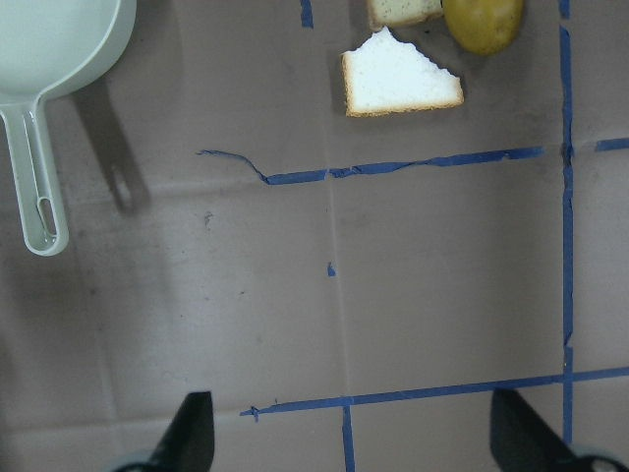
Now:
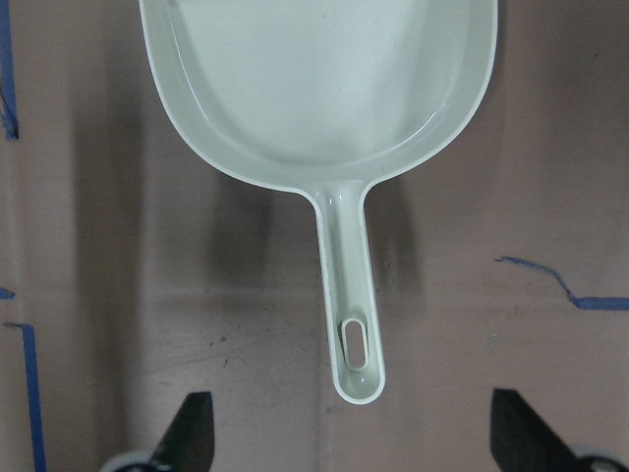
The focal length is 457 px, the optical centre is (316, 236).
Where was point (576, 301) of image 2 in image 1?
[266, 179]
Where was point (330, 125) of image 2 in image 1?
[46, 60]
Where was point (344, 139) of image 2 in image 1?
[58, 70]
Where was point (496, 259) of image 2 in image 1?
[197, 152]
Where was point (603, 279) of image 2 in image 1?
[283, 159]
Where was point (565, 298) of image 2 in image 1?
[257, 177]
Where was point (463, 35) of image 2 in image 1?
out of view
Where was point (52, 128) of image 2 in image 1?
out of view
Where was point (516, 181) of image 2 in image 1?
[199, 88]
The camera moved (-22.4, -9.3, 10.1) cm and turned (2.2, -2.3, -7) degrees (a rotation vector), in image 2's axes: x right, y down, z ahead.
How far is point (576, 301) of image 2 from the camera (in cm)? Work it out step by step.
Match in image 1: (266, 179)
Lens distortion: small
With the camera's turn undone = (266, 179) rotated by (-2.2, 2.3, 7) degrees = (291, 192)
Parallax in x = 291 − 576 = -285 px
Pixels from centre = 291 − 316 = -25 px
Depth = (focal length × move right − pixels from centre × move ahead) ÷ parallax = (457 × (-22.4) − (-25) × 10.1) ÷ (-285) = (-10236.8 − (-252.5)) ÷ (-285) = -9984.3 ÷ (-285) = 35.0 cm
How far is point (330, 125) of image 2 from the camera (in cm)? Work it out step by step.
Match in image 1: (46, 60)
Lens distortion: small
With the camera's turn undone = (46, 60) rotated by (-2.2, 2.3, 7) degrees = (95, 54)
Parallax in x = 95 − 330 = -235 px
Pixels from centre = 95 − 316 = -221 px
Depth = (focal length × move right − pixels from centre × move ahead) ÷ parallax = (457 × (-22.4) − (-221) × 10.1) ÷ (-235) = (-10236.8 − (-2232.1)) ÷ (-235) = -8004.7 ÷ (-235) = 34.1 cm
